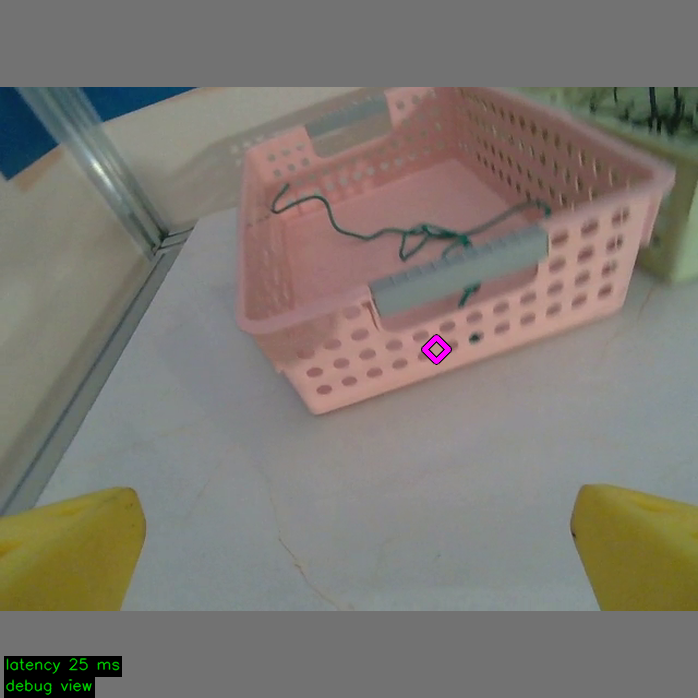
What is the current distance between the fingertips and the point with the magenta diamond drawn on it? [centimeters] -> 14.8
